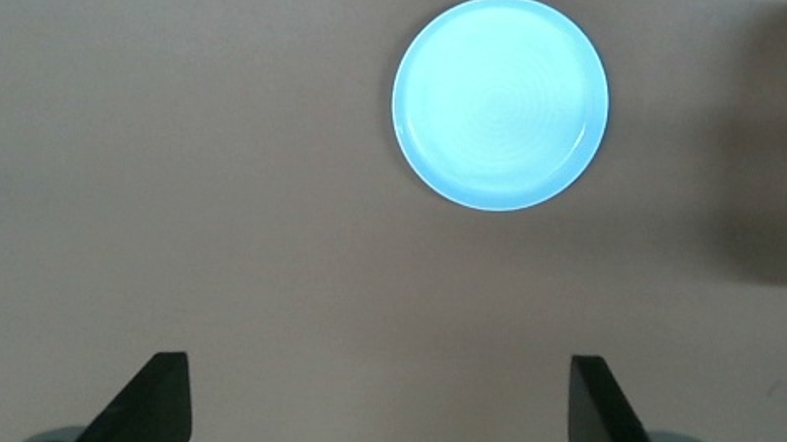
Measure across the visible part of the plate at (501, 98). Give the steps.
Physical size ≈ 18.5 cm
Edges: (393, 103), (608, 103)
Apparent size = 608 − 393 = 215 px
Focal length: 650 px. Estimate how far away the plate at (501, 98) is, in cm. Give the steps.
Distance = focal length × physical size / apparent size = 650 × 18.5 / 215 = 55.9 cm
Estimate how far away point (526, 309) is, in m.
0.603
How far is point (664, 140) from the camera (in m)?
0.578
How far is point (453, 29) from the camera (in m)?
0.555
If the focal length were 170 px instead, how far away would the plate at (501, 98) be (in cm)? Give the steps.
Distance = focal length × physical size / apparent size = 170 × 18.5 / 215 = 14.6 cm
